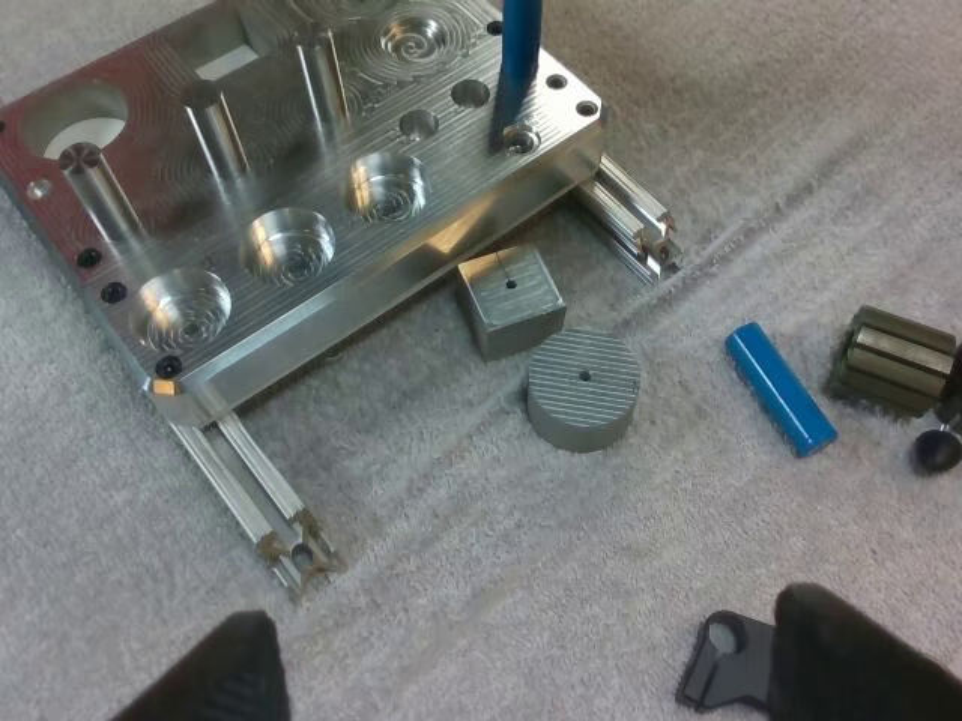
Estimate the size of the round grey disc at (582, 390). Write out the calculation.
Real span ≈ 5.4 cm
Endpoints: (578, 451), (588, 330)
Span in pixels = √((588 - 578)² + (451 - 330)²) = 121 px
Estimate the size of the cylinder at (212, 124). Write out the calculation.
Real span ≈ 4.4 cm
Endpoints: (197, 81), (231, 175)
Span in pixels = √((231 - 197)² + (175 - 81)²) = 100 px
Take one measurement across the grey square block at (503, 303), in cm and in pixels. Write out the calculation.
Real span ≈ 4.2 cm
Endpoints: (468, 315), (555, 286)
Span in pixels = √((555 - 468)² + (315 - 286)²) = 92 px
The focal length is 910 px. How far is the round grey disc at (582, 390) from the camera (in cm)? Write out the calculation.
Depth = focal length × real span / span in pixels = 910 × 5.4 / 121 = 40.6 cm
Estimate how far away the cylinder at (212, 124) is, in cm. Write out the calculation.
Depth = focal length × real span / span in pixels = 910 × 4.4 / 100 = 40.0 cm
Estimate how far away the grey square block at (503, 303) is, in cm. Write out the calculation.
Depth = focal length × real span / span in pixels = 910 × 4.2 / 92 = 41.5 cm
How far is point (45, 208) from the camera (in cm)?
40.5
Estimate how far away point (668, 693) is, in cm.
36.3
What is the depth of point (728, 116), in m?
0.51
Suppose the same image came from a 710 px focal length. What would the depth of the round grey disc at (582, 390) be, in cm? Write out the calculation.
Depth = focal length × real span / span in pixels = 710 × 5.4 / 121 = 31.7 cm
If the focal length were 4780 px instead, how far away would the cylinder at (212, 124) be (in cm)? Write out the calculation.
Depth = focal length × real span / span in pixels = 4780 × 4.4 / 100 = 210.3 cm
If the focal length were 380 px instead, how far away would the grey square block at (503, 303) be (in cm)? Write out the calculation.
Depth = focal length × real span / span in pixels = 380 × 4.2 / 92 = 17.3 cm
